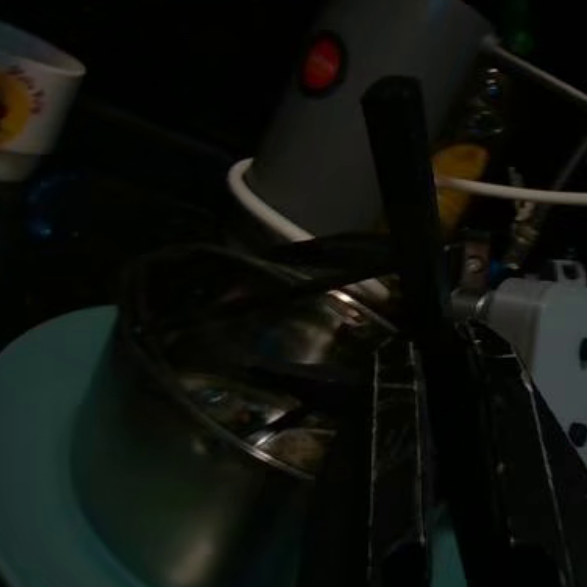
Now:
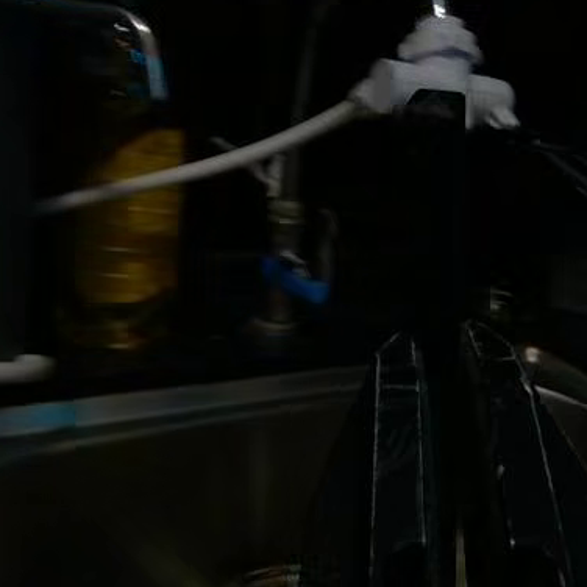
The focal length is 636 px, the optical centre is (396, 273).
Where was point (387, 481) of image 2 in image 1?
on the gripper
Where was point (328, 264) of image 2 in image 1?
hidden
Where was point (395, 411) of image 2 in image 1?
on the gripper
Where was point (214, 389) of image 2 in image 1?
hidden
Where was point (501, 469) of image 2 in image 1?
on the gripper
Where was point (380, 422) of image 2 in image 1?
on the gripper
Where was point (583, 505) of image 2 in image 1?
on the gripper
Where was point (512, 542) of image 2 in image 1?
on the gripper
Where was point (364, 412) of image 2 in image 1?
on the gripper
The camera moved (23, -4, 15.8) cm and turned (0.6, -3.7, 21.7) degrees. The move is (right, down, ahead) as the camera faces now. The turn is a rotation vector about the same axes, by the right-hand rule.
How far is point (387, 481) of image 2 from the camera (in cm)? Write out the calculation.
Same point in image 1: it moves with the camera, so can't triangulate
Depth by eye ≈ 7.0 cm
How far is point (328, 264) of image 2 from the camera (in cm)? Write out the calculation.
Same point in image 1: hidden, so can't triangulate
Depth by eye ≈ 45.3 cm
